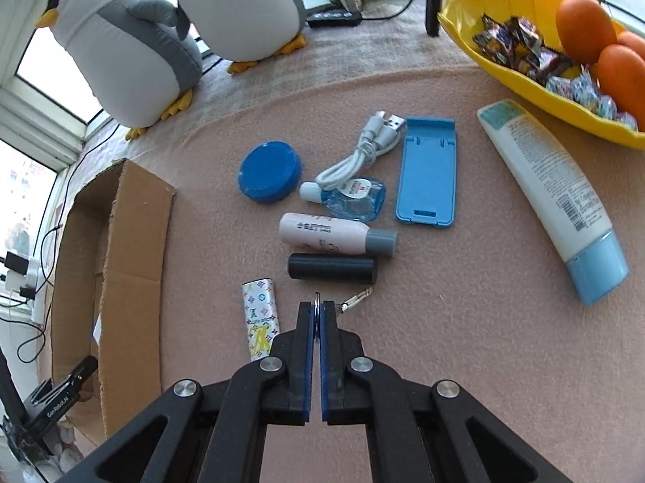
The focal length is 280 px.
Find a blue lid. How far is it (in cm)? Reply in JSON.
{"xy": [269, 174], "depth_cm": 19.5}
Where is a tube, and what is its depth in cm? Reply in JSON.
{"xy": [534, 144], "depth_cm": 12.0}
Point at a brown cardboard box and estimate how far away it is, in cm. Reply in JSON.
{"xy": [109, 263], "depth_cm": 16.4}
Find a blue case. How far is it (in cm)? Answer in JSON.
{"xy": [427, 177], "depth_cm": 16.0}
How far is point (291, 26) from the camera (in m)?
0.24
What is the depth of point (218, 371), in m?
0.18
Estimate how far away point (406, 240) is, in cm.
15.8
